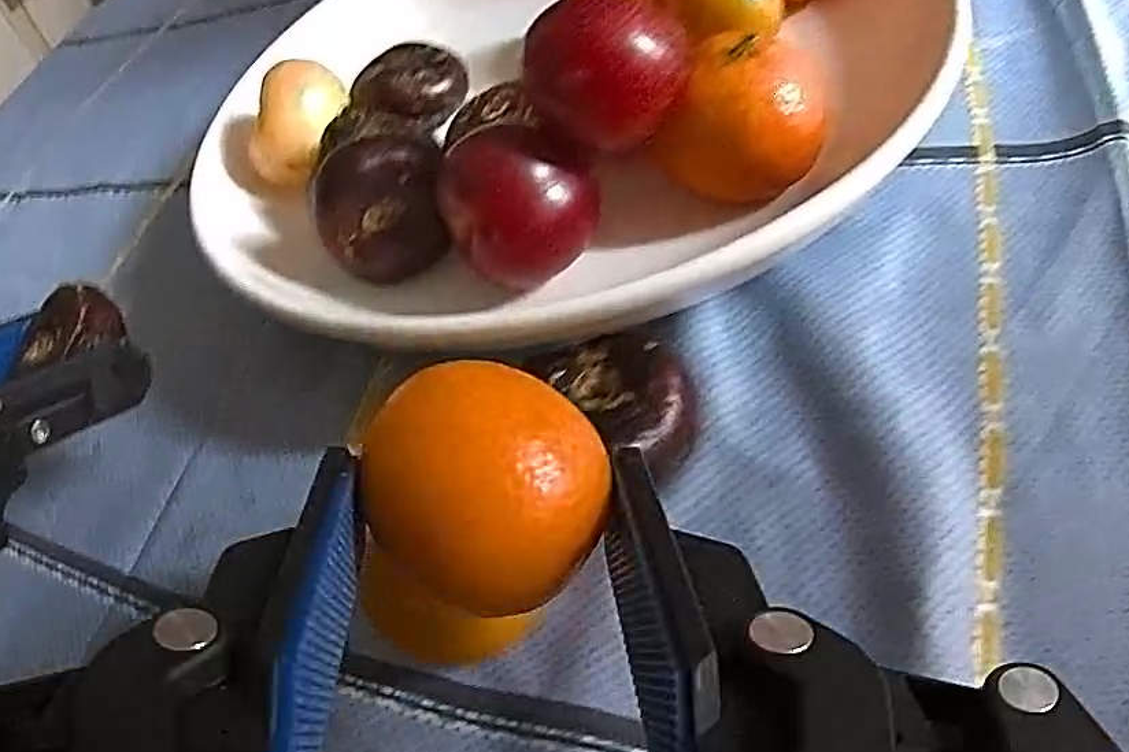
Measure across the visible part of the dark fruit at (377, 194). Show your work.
Real span ~ 3.9 cm
Edges: (372, 136), (386, 282)
Span in pixels = sqrt((386 - 372)**2 + (282 - 136)**2) = 147 px
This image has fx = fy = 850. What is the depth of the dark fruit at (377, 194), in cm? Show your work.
Depth = focal length * real span / span in pixels = 850 * 3.9 / 147 = 22.6 cm
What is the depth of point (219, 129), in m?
0.295
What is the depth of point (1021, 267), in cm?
17.6
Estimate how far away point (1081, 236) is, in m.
0.173
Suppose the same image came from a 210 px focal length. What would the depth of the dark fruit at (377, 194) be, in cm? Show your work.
Depth = focal length * real span / span in pixels = 210 * 3.9 / 147 = 5.6 cm
